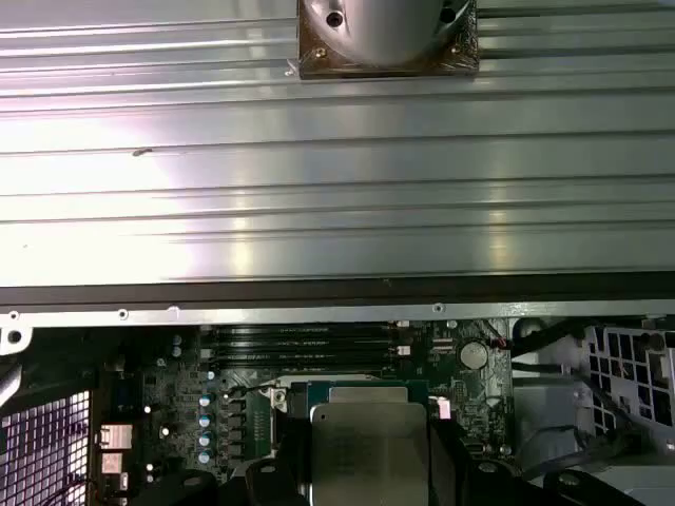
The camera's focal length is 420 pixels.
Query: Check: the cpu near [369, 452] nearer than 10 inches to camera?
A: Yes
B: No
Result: A
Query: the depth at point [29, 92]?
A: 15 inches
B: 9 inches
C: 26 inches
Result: A
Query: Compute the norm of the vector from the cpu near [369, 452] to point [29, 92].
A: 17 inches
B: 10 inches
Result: A
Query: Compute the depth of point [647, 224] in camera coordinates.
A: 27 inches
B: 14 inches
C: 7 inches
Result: B
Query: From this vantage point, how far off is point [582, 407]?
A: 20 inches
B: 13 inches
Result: B
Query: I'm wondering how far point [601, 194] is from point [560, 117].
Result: 3 inches
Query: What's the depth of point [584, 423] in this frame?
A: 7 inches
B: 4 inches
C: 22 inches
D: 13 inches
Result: D
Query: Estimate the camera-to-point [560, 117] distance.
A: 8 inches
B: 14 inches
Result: B
